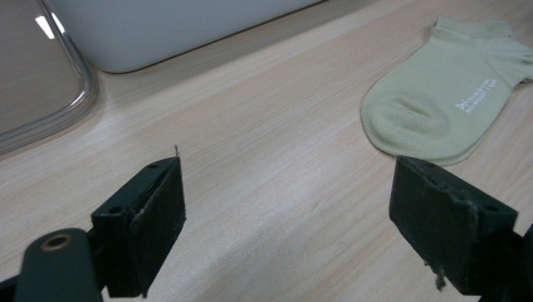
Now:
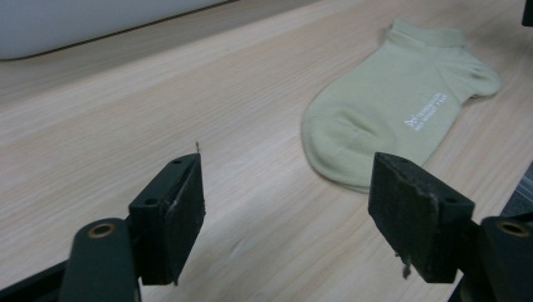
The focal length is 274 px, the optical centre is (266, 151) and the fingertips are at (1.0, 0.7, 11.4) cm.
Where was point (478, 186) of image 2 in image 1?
out of view
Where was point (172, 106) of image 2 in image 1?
[251, 100]
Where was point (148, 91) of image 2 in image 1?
[231, 89]
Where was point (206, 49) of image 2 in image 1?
[272, 54]
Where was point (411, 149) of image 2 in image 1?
[464, 128]
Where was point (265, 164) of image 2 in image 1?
[332, 144]
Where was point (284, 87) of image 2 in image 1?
[342, 81]
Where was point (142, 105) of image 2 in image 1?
[227, 100]
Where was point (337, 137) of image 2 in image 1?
[394, 119]
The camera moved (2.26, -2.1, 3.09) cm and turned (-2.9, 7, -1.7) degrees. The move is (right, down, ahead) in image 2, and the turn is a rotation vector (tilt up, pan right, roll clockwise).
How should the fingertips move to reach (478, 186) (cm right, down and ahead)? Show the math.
In image 1: out of view, so can't triangulate
Depth by eye: about 16.9 cm
Right of the camera = (x - centre x) * depth / focal length = (478 - 266) * 16.9 / 274 = 13.1 cm
Down from the camera = (y - centre y) * depth / focal length = (186 - 151) * 16.9 / 274 = 2.2 cm
Offset = (right, down, depth) - fingertips = (13.1, 2.2, 16.9) - (1.0, 0.7, 11.4) = (12.1, 1.5, 5.5) cm
Between the fingers? no
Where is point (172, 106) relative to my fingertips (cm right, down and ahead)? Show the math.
In image 1: (251, 100)
Lens distortion: small
Without the rotation = (251, 100) rotated by (2.9, -7, 1.7) degrees = (218, 84)
Shift in x = 218 - 172 = 46 px
Pixels from centre = 218 - 266 = -48 px
Depth = (focal length * move right - pixels from centre * move ahead) / shift = (274 * 2.26 - (-48) * 3.09) / 46 = (619.24 - (-148.32)) / 46 = 767.56 / 46 = 16.7 cm
Right of the camera = (x - centre x) * depth / focal length = (172 - 266) * 16.7 / 274 = -5.7 cm
Down from the camera = (y - centre y) * depth / focal length = (106 - 151) * 16.7 / 274 = -2.7 cm
Offset = (right, down, depth) - fingertips = (-5.7, -2.7, 16.7) - (1.0, 0.7, 11.4) = (-6.7, -3.4, 5.3) cm
Between the fingers? no
